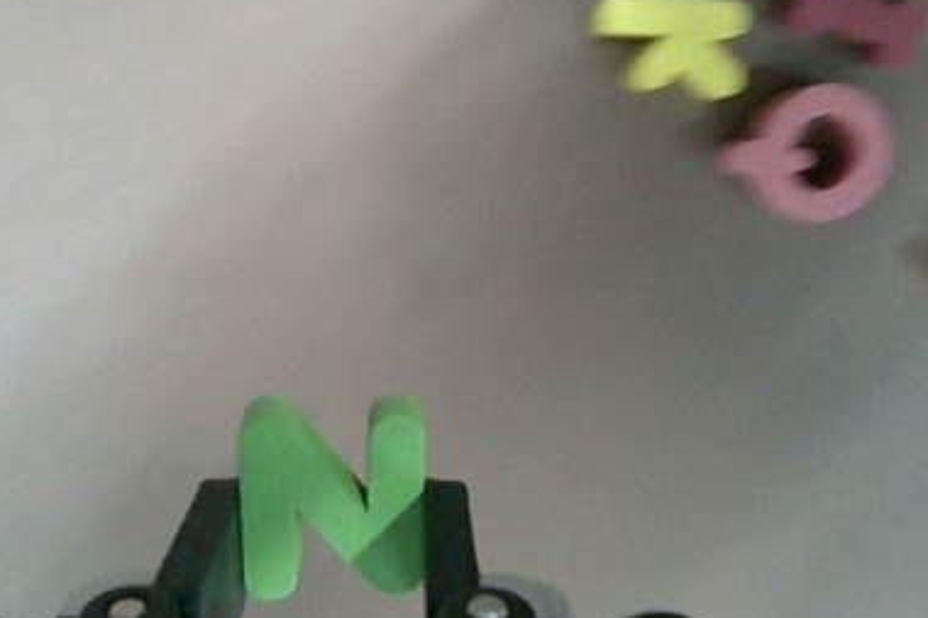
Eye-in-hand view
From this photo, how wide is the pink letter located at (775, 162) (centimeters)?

3.5 cm

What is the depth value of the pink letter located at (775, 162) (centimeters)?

22.1 cm

